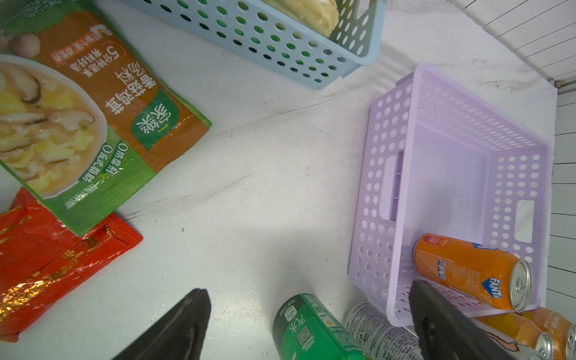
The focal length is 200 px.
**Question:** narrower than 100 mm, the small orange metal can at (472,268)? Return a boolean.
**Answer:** true

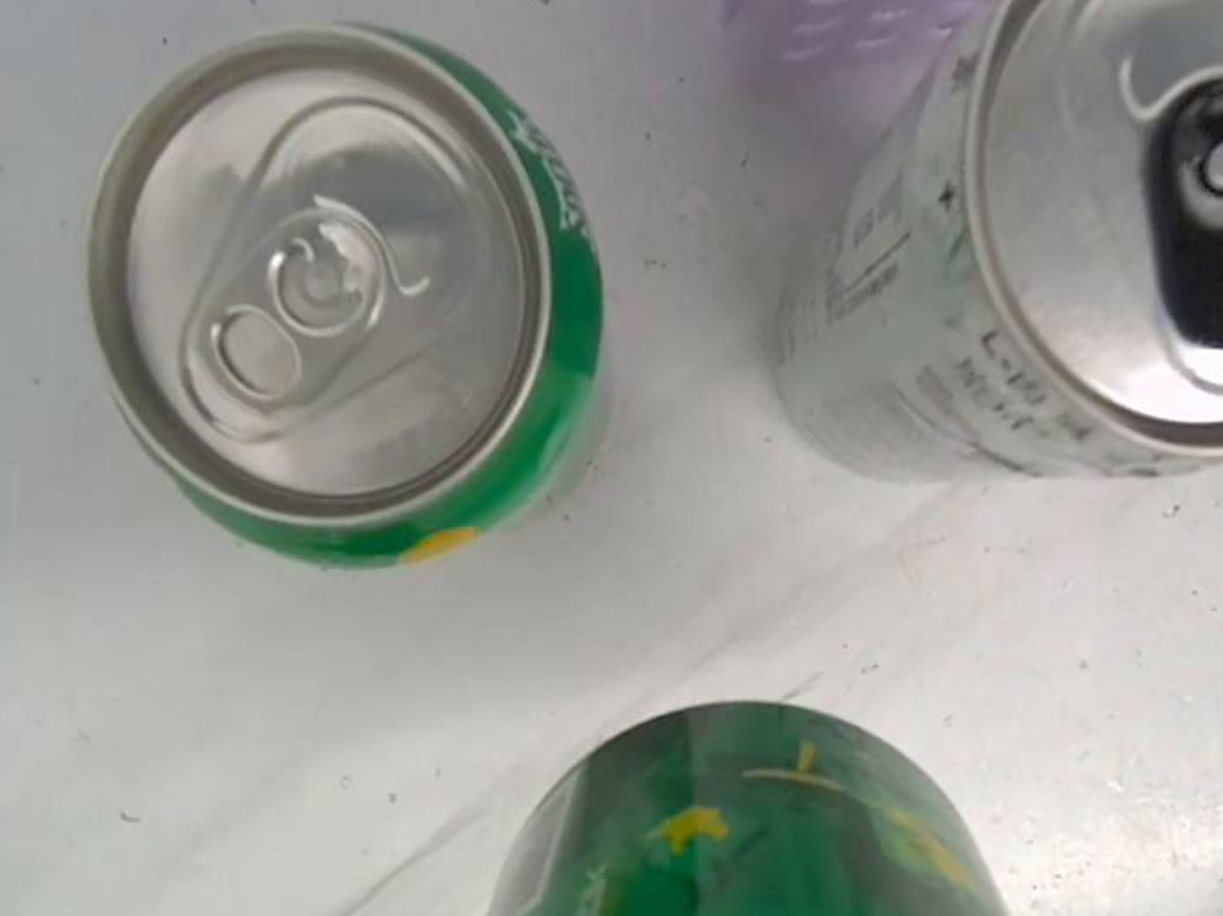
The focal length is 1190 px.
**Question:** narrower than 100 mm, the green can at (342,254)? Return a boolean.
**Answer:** true

